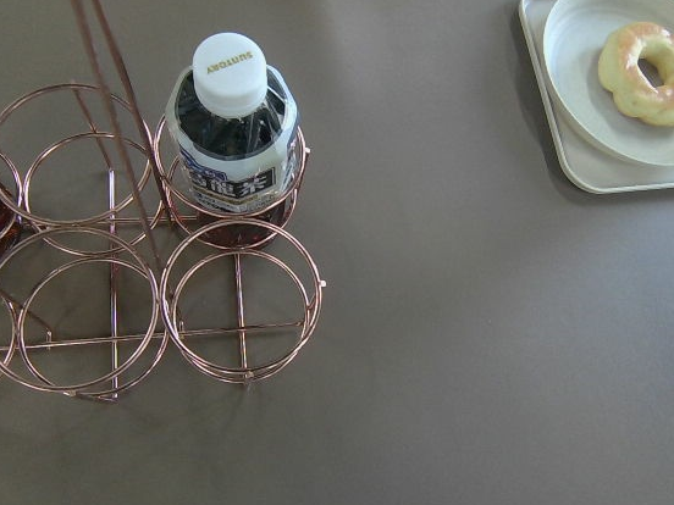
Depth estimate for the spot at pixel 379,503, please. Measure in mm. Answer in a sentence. The depth of the spot at pixel 379,503 is 395mm.
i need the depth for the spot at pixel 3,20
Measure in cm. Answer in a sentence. Along the camera's viewing axis, the spot at pixel 3,20 is 46cm out.
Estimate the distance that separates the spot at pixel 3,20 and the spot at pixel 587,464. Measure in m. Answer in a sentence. distance from the spot at pixel 3,20 to the spot at pixel 587,464 is roughly 0.57m
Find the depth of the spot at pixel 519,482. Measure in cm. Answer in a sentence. Along the camera's viewing axis, the spot at pixel 519,482 is 42cm out.
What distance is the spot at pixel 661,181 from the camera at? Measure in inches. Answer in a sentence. From the lens, the spot at pixel 661,181 is about 20in away.
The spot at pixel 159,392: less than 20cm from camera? Nope
